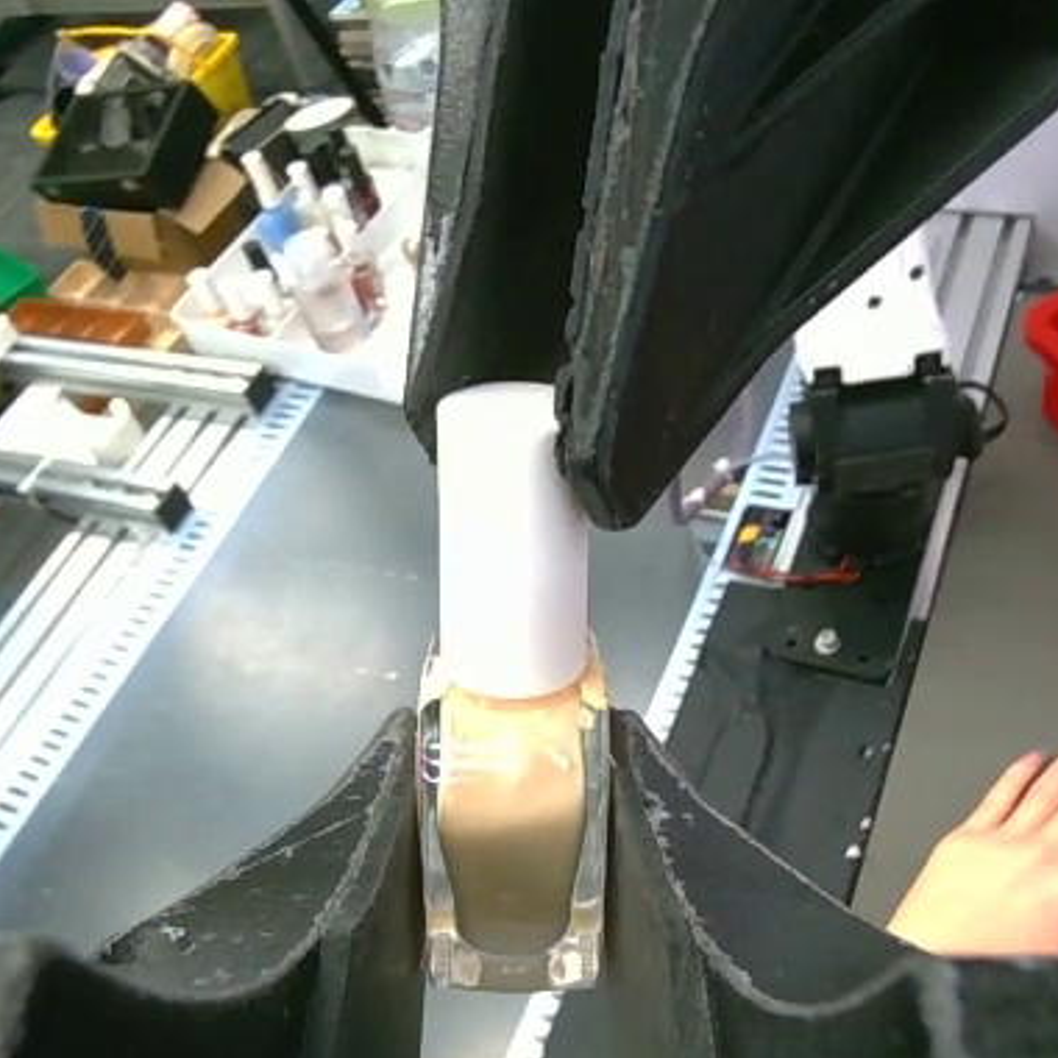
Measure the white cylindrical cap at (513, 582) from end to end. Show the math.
Real size ~ 3.2 cm
Opposite edges: (510, 382), (515, 697)
Size in the image = sqrt((515 - 510)**2 + (697 - 382)**2) = 315 px
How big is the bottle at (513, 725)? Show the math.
Real size ~ 6.6 cm
Opposite edges: (513, 385), (513, 989)
Size in the image = 989 - 385 = 604 px
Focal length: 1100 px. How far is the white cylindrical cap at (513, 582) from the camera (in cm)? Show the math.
Depth = focal length * real size / size in the image = 1100 * 3.2 / 315 = 11.2 cm
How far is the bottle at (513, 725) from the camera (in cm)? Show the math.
Depth = focal length * real size / size in the image = 1100 * 6.6 / 604 = 12.0 cm
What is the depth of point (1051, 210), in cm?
78.0
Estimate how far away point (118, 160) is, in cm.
226.4
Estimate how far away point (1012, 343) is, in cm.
71.1
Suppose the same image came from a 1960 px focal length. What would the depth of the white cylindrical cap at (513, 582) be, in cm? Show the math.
Depth = focal length * real size / size in the image = 1960 * 3.2 / 315 = 19.9 cm
